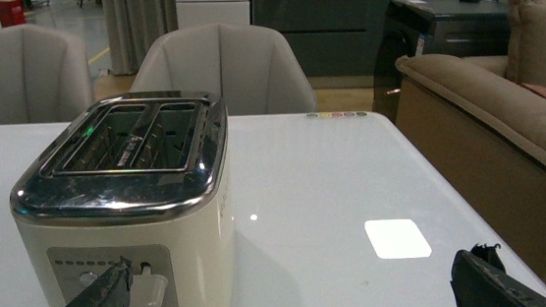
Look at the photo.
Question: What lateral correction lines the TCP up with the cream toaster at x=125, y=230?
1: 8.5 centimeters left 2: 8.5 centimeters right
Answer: 1

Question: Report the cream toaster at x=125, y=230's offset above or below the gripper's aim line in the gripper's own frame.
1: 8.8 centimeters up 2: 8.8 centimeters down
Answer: 2

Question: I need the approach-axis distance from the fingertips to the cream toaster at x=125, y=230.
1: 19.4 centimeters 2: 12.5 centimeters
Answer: 2

